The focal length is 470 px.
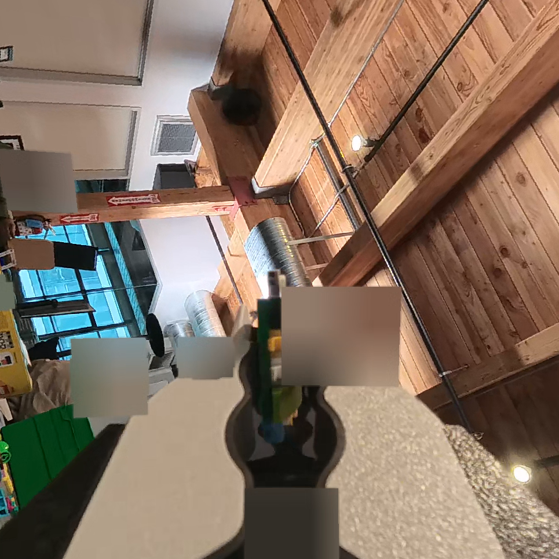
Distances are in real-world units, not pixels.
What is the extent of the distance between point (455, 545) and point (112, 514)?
5.4 cm

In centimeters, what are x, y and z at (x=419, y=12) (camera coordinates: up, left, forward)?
(160.7, -89.4, 340.4)

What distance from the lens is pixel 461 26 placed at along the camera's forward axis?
312.5 cm

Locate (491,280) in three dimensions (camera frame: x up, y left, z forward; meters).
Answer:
(-0.053, -1.359, 3.032)

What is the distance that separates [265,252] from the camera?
12.332ft

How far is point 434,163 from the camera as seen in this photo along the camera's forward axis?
2.904 m

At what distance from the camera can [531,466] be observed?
2787mm

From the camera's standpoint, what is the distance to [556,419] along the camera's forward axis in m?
2.678

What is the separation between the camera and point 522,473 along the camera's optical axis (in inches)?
109.85

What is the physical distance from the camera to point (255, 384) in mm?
121

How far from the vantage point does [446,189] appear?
3239 mm

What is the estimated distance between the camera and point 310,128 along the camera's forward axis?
428.5cm

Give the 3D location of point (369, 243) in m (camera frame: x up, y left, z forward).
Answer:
(0.202, -0.650, 3.478)
